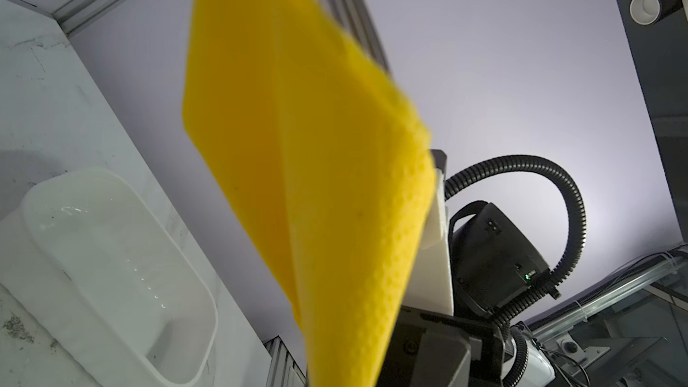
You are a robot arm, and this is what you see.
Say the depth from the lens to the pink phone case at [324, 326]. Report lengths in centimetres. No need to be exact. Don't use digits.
not in the image
